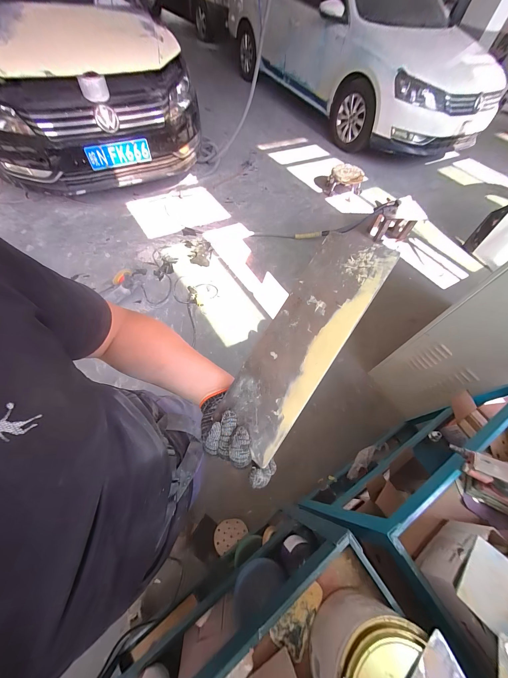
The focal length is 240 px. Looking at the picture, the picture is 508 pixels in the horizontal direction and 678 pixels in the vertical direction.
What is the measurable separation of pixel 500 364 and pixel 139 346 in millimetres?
1126

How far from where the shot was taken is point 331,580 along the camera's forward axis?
1.377 feet

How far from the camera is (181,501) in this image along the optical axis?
35.6cm

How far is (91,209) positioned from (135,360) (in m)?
2.259

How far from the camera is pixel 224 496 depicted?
1.019 meters

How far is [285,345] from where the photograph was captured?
1.023ft

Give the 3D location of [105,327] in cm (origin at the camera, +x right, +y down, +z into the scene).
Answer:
(-18.3, -1.4, 29.6)

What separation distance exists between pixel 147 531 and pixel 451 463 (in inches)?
23.82

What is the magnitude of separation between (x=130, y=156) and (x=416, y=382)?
2.364 meters

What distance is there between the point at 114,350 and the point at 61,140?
2.274 metres

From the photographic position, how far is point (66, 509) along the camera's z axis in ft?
0.613

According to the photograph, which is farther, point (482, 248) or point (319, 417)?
point (482, 248)

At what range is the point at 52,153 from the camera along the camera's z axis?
67.21 inches

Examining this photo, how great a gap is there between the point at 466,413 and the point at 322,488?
1.874 feet

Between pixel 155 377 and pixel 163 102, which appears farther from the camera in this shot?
pixel 163 102

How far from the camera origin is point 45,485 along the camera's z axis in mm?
176

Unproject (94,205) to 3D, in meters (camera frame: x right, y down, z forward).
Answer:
(-1.303, -1.086, 1.957)

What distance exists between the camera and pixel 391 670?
36.1 cm

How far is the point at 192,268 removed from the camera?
1650 millimetres

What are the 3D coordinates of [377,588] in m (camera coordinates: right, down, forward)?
(0.211, 0.425, 0.410)

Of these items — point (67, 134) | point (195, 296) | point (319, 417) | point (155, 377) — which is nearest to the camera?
point (155, 377)

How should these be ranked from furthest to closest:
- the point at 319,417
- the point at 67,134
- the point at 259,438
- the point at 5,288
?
the point at 67,134 → the point at 319,417 → the point at 259,438 → the point at 5,288

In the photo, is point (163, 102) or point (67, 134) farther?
point (163, 102)
